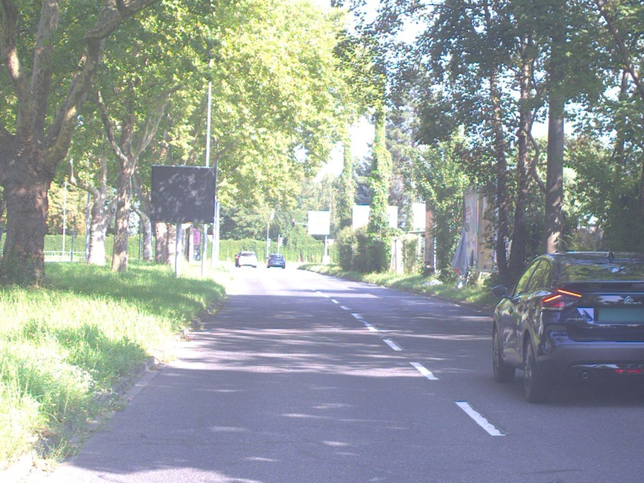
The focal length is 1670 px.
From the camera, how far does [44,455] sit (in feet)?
37.9

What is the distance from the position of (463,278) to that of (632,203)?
87.3ft

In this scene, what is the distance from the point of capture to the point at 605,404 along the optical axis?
17199 mm

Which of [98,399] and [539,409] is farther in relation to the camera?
[539,409]

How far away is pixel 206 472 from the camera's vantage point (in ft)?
39.0

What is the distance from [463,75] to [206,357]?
2444 centimetres

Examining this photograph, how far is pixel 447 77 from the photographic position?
47.9 meters

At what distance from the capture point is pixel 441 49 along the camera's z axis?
47.1 m

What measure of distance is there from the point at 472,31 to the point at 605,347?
80.6 ft

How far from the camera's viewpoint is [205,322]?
3123cm

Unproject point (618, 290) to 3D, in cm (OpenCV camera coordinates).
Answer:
(279, 46, 1568)

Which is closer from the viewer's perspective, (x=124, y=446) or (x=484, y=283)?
(x=124, y=446)

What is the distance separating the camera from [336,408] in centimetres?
1647

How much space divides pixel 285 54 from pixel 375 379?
34.2 meters

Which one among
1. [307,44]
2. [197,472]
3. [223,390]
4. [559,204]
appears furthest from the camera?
[307,44]

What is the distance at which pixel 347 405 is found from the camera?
16.7 metres

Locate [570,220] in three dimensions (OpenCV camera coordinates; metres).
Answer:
(5.60, -0.47, 37.71)

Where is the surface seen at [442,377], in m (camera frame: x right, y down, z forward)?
(1.47, 1.64, 20.30)

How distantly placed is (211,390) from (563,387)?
424cm

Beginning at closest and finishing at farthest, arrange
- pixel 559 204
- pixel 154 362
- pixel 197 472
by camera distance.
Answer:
pixel 197 472
pixel 154 362
pixel 559 204

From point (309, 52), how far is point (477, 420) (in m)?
43.3

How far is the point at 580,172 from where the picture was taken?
37808 mm

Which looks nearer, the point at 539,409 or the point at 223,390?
the point at 539,409
